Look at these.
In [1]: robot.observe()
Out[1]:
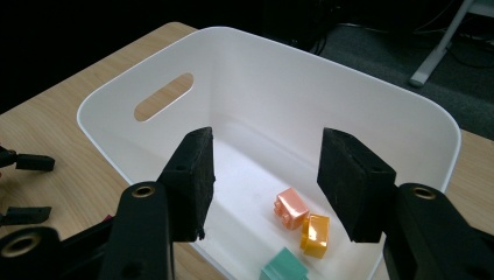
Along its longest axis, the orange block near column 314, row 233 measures 0.04m.
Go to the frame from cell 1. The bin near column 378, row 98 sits 0.21m from the camera.
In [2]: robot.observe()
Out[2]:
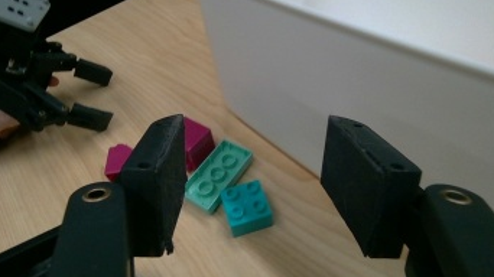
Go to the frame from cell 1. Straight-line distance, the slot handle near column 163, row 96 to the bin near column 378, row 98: 0.35m.
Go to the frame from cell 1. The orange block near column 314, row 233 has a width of 0.02m.
